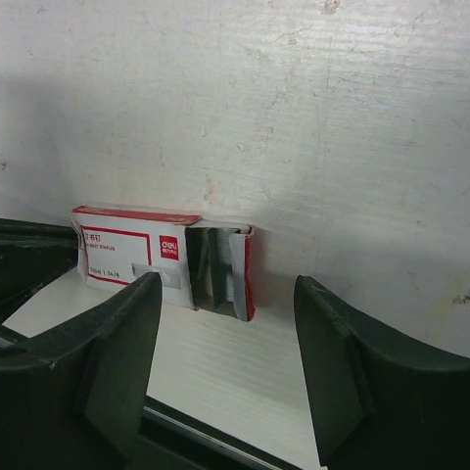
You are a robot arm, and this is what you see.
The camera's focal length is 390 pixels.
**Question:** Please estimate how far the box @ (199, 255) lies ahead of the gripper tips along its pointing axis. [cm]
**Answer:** 1.4 cm

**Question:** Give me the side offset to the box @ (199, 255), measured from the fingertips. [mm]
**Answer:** Left: 12 mm

